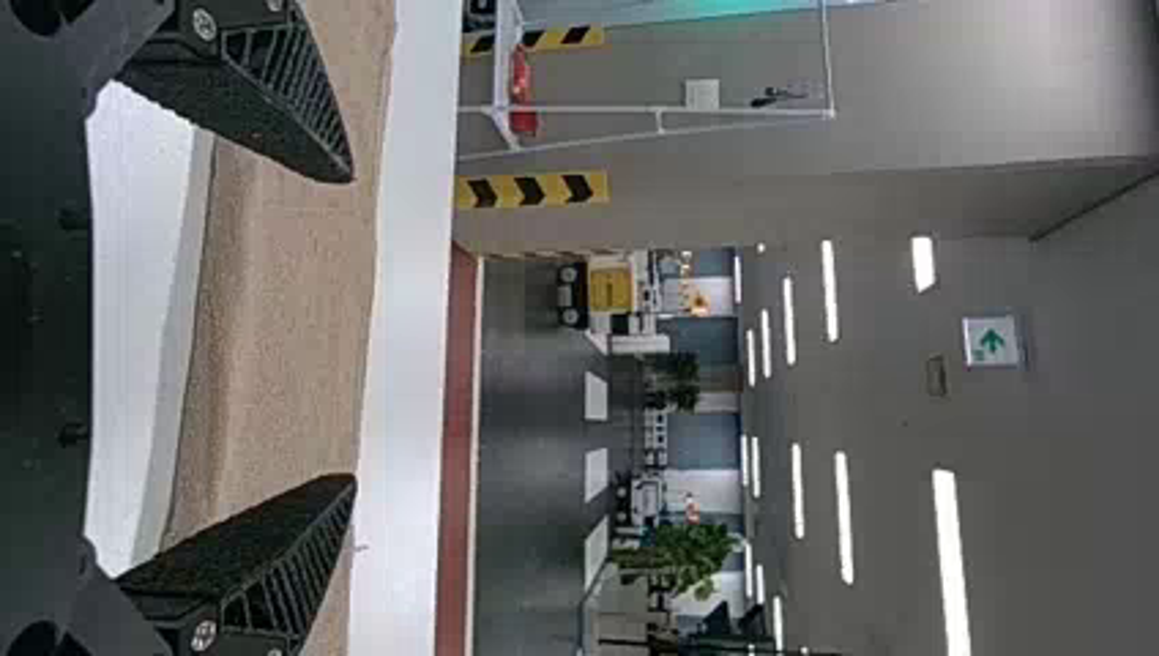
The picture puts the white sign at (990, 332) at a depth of 2.80 m.
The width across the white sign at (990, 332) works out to 0.23 m.
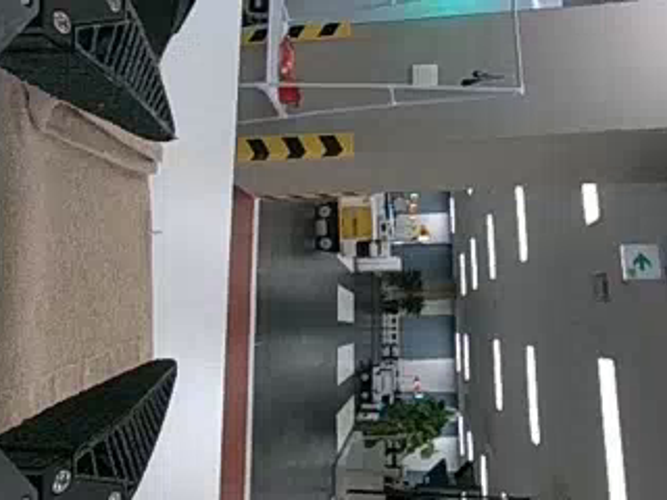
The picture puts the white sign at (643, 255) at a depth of 2.85 m.
